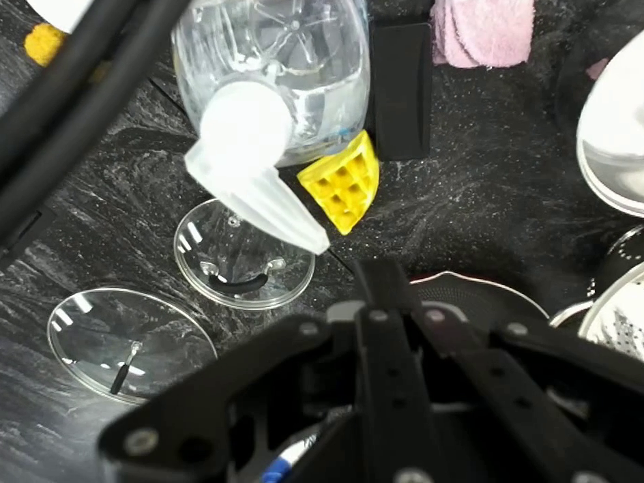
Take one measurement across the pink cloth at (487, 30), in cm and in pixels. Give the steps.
Real span ≈ 7.9 cm
Edge pixels: (434, 30), (532, 30)
Apparent span = 532 − 434 = 98 px
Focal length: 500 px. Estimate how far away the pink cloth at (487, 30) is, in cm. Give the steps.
Depth = focal length × real span / apparent span = 500 × 7.9 / 98 = 40.3 cm
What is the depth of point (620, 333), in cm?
52.0
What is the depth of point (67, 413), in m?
0.873
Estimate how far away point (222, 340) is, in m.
0.714
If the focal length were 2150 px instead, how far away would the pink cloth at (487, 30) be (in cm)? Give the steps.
Depth = focal length × real span / apparent span = 2150 × 7.9 / 98 = 173.3 cm
